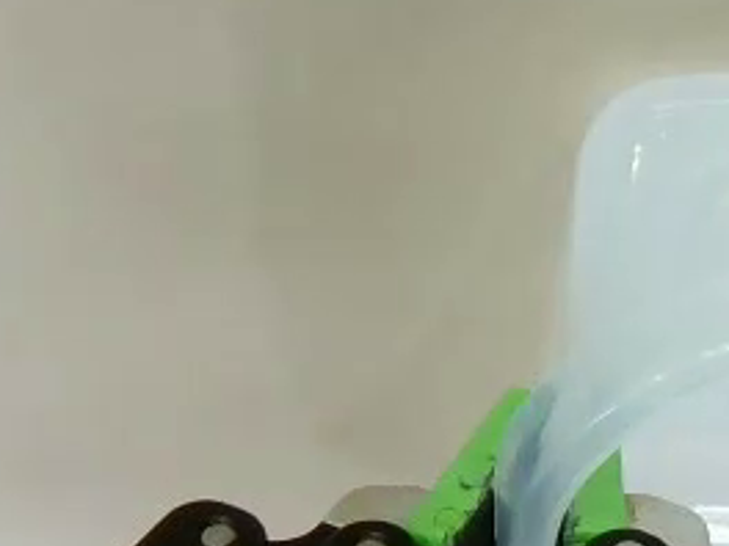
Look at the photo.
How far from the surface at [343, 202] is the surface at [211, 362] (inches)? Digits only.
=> 2.4
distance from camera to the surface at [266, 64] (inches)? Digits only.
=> 7.8
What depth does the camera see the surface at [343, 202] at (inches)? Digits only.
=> 8.6
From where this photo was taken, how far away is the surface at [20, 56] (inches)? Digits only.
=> 8.0
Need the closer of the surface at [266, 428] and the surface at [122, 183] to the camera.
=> surface at [122, 183]
